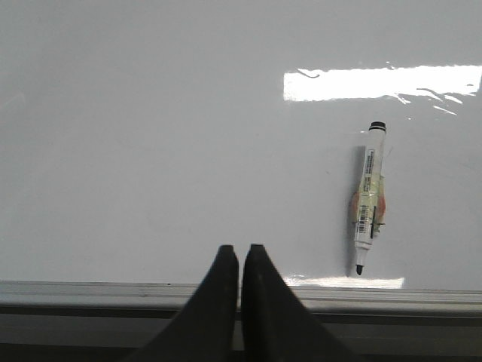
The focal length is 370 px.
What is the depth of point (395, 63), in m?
0.393
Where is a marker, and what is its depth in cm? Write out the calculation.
Location: (369, 199)
Endpoints: (354, 198), (384, 198)
Size in the image = 384 - 354 = 30 px
Real size ~ 2.7 cm
Distance = focal length * real size / size in the image = 370 * 2.7 / 30 = 33.3 cm
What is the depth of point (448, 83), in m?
0.384
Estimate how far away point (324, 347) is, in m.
0.066
